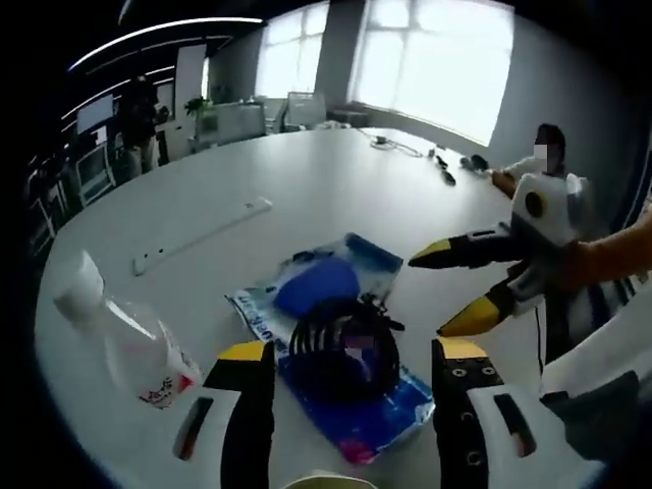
The camera is separated from the blue plastic packet at [328, 280] by 26.8 centimeters.
The photo places the white power strip at [205, 233] at a depth of 31.2 centimeters.
The distance from the camera to the spot at [380, 158] exceeds that to the spot at [251, 227] by 42.3 centimeters.
Seen from the camera, of the spot at [396, 222] and the spot at [500, 167] the further one is the spot at [500, 167].
The spot at [449, 83] sits 149.3 centimeters from the camera.
Seen from the camera, the spot at [212, 293] lies at a depth of 23.2 centimeters.
The distance from the camera to the white table at [305, 188] is 47.3 centimeters.
